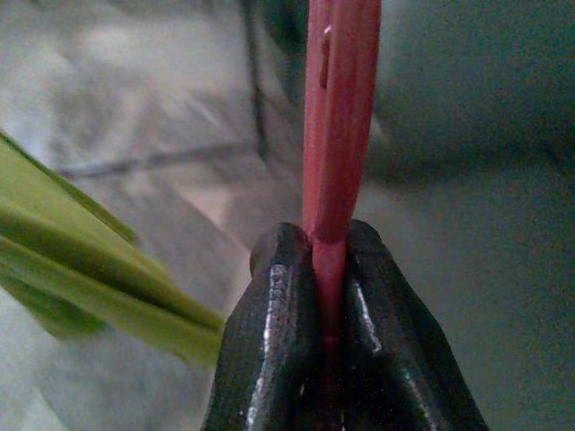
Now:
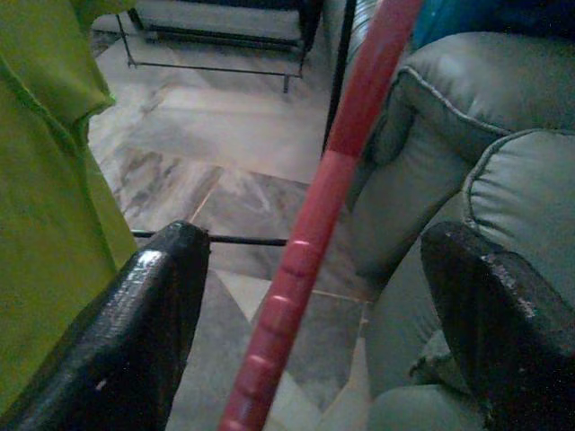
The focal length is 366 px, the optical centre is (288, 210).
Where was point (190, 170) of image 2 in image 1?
[126, 101]
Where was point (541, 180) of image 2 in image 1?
out of view
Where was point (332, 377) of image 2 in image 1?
hidden
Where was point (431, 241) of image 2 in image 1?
on the gripper
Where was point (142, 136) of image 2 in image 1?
[66, 77]
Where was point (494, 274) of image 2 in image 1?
on the gripper
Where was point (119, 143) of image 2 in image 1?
[43, 89]
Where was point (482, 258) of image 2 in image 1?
on the gripper
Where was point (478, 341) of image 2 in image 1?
on the gripper
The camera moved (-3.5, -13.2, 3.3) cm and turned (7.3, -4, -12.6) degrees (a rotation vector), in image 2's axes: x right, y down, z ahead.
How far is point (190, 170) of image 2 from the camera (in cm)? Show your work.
In image 1: (126, 101)
Lens distortion: small
With the camera's turn undone = (126, 101) rotated by (-7.3, 4, 12.6) degrees = (181, 124)
Parallax in y = 124 - 170 = -46 px
Pixels from centre = 124 - 210 = -86 px
Depth = (focal length × move down - pixels from centre × move ahead) / parallax = (366 × (-13.2) - (-86) × 3.3) / (-46) = (-4831.2 - (-283.8)) / (-46) = -4547.4 / (-46) = 98.9 cm
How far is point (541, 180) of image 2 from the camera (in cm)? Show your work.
In image 1: out of view, so can't triangulate
Depth ≈ 31.1 cm
